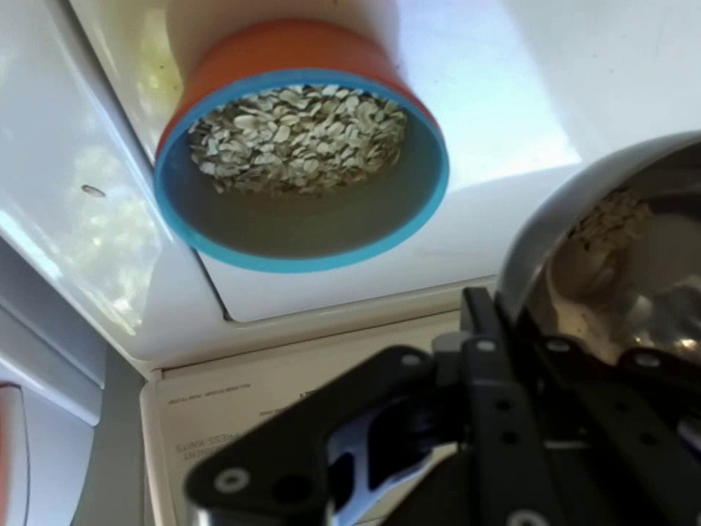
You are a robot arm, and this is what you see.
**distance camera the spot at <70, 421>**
49 centimetres

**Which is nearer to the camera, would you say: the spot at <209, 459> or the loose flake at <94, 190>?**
the spot at <209, 459>

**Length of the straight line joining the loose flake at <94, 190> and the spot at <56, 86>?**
6 centimetres

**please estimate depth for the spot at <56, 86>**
23 centimetres

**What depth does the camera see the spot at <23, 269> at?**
44 centimetres

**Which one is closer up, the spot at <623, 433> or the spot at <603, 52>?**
the spot at <623, 433>

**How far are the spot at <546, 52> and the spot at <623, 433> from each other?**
22 centimetres

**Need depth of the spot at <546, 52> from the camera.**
25 centimetres

